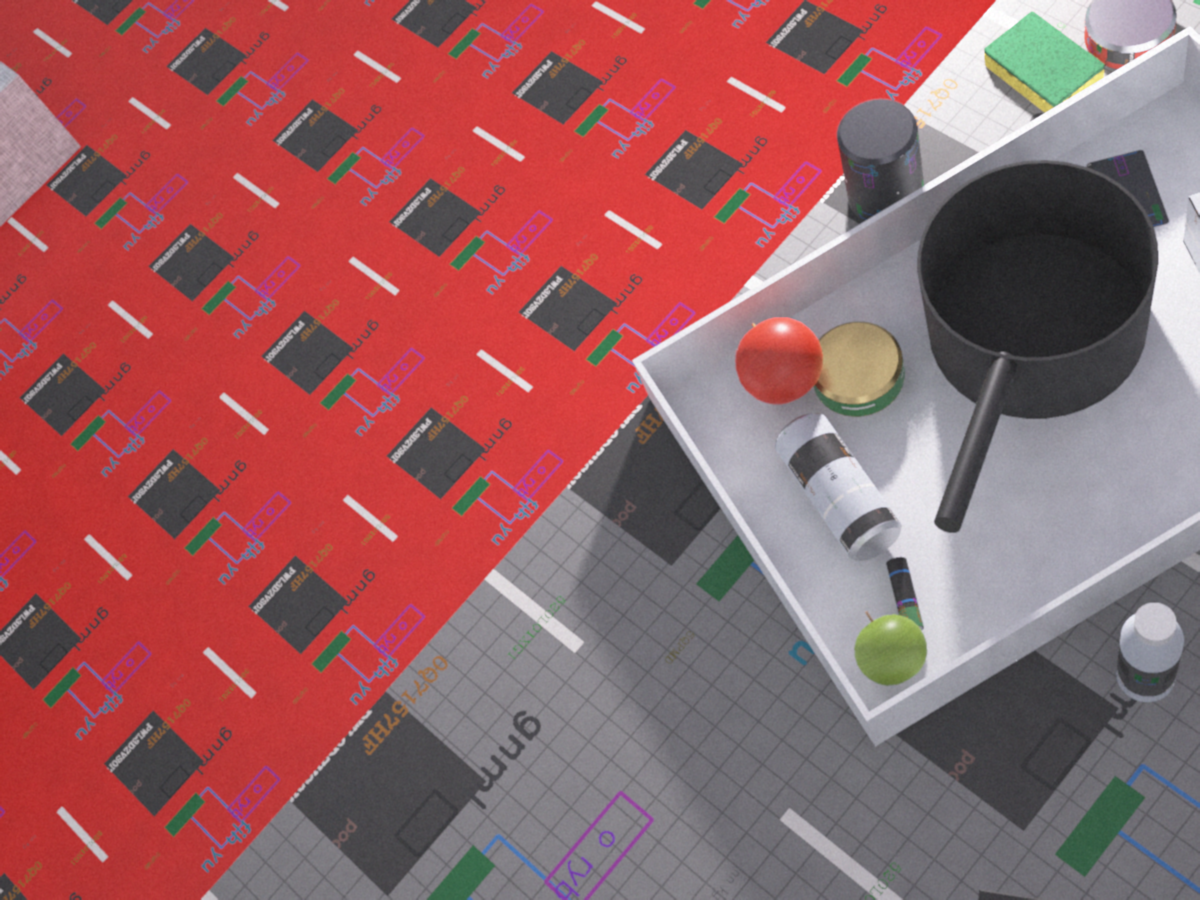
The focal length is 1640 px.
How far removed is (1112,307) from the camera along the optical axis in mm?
1482

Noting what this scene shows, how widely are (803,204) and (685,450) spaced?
1273mm

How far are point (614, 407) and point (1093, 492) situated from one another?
4.149ft

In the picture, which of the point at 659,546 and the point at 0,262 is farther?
the point at 0,262

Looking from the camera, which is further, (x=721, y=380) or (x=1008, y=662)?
(x=721, y=380)

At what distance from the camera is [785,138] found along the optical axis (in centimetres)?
275.5

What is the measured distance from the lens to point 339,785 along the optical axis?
1.470m

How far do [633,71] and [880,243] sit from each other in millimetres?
1453

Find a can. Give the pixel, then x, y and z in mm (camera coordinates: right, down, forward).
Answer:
(879, 155), at (254, -268, 1490)

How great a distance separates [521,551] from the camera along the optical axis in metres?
1.528

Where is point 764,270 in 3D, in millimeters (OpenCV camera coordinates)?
(160, -175, 1596)

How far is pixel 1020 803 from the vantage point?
132.3cm

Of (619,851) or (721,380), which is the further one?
(721,380)

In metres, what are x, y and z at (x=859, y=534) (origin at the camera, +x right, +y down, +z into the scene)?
(0.221, 0.072, 1.397)

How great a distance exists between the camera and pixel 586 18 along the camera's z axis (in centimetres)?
297.2

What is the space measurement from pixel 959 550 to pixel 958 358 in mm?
167

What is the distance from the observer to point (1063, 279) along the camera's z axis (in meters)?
1.506

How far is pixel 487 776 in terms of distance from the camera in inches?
56.72
